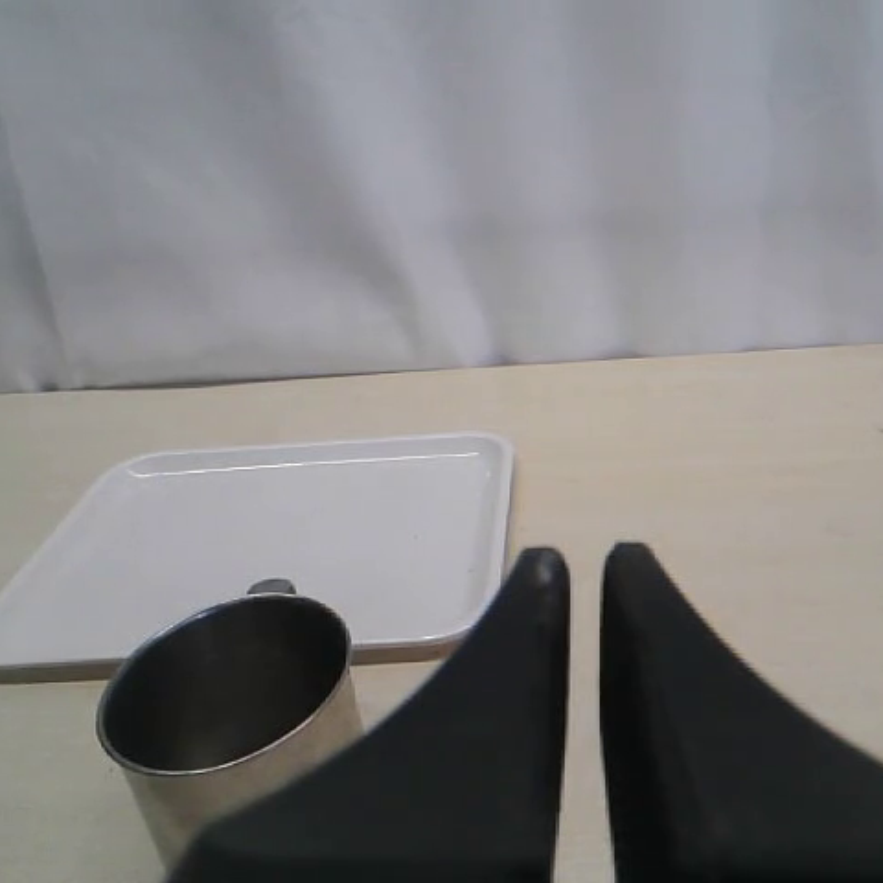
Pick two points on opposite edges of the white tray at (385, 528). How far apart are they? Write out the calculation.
Actual size ~ 27.5 cm
Edges: (21, 570), (504, 539)
Apparent size = sqrt((504 - 21)**2 + (570 - 539)**2) = 484 px
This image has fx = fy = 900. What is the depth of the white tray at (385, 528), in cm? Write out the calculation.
Distance = focal length * actual size / apparent size = 900 * 27.5 / 484 = 51.1 cm
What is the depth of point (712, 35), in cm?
60.9
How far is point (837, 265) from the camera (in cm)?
69.4
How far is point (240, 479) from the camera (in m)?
0.604
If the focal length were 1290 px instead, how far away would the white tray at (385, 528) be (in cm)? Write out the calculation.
Distance = focal length * actual size / apparent size = 1290 * 27.5 / 484 = 73.3 cm
